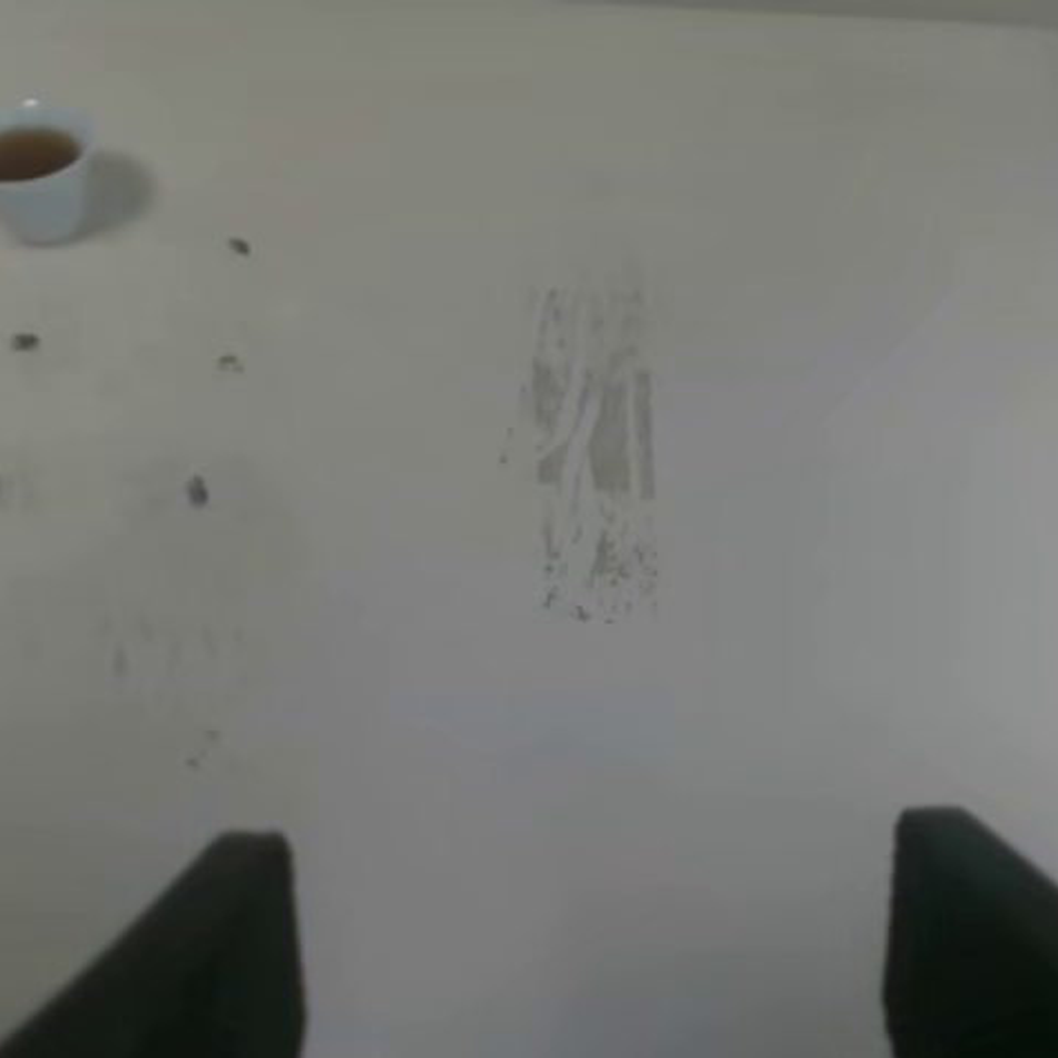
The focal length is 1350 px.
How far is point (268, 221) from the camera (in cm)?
57.2
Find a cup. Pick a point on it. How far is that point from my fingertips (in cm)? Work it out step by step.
Where the fingertips would meet: pixel (566, 875), depth ≈ 12.0 cm
Cup: pixel (38, 206), depth ≈ 53.2 cm
Forward = object depth − fingertip depth = 53.2 − 12.0 = 41.2 cm
Right of the fingertips ≈ -19.6 cm
Down from the fingertips ≈ -15.9 cm
Total distance = √(forward² + right² + down²) = √(41.2² + (-19.6)² + (-15.9)²) = 48.3 cm
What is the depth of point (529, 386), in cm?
51.8
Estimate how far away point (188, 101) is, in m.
0.624
